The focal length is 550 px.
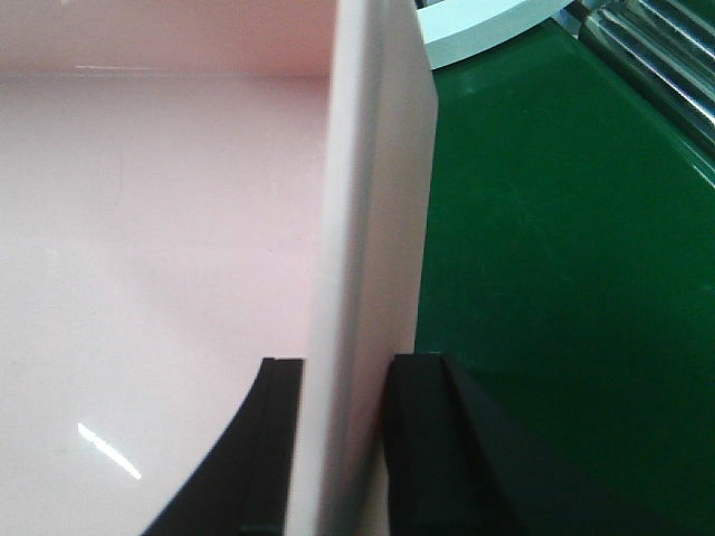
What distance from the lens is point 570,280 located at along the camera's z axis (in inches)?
14.50

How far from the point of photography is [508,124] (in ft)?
1.428

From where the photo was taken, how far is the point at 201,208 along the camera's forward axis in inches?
8.04

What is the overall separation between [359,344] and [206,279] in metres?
0.124

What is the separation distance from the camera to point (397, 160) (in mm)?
125

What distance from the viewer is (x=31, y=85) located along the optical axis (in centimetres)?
22.1

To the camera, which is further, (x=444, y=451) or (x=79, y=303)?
(x=79, y=303)

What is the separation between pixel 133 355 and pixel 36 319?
0.043m

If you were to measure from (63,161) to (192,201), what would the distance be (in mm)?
57

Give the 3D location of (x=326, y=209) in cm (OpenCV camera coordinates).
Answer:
(-0.5, -0.7, 8.8)

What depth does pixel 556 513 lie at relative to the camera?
65 millimetres

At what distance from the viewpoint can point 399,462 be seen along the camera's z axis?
86 millimetres

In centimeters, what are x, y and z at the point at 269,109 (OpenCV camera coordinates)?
(-3.2, -5.2, 20.4)

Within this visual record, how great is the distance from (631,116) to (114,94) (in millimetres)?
362

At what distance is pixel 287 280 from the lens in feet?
0.651

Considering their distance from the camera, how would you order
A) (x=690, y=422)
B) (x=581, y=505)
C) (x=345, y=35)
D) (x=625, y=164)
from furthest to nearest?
1. (x=625, y=164)
2. (x=690, y=422)
3. (x=345, y=35)
4. (x=581, y=505)

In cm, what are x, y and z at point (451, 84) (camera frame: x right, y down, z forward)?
(8.0, -14.2, 46.9)

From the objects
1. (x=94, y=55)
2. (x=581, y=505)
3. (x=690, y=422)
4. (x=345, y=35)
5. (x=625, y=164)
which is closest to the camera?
(x=581, y=505)

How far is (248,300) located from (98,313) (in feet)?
0.190

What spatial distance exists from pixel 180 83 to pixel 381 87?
5.20 inches

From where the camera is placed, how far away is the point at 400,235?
0.462 feet

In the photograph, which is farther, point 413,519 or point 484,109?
point 484,109
